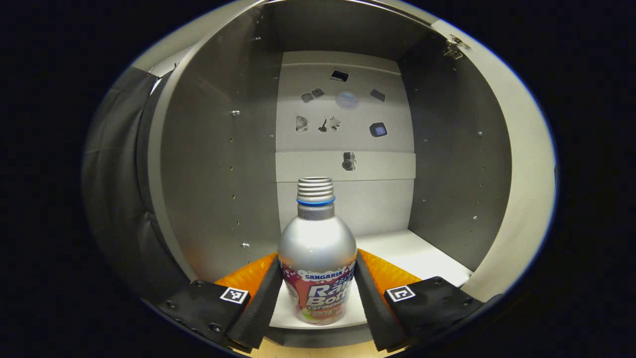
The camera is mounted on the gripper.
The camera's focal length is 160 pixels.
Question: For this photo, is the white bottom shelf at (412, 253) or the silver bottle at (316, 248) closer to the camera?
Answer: The silver bottle.

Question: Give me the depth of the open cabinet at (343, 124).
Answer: Around 14.0 inches.

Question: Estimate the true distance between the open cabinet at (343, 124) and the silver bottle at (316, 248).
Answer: Around 13.2 inches.

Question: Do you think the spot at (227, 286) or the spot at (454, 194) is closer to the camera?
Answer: The spot at (227, 286).

